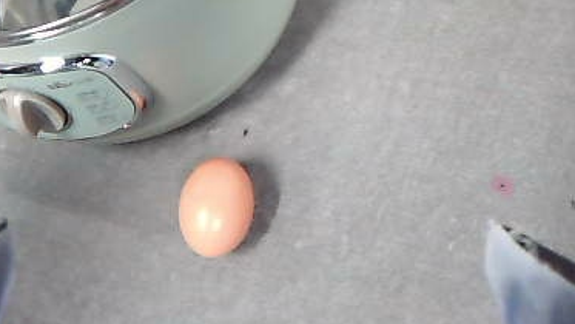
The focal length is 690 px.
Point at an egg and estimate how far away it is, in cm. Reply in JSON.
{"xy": [218, 192], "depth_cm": 38.9}
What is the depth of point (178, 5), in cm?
35.9
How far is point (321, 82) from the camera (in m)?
0.447
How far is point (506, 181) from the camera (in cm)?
38.3
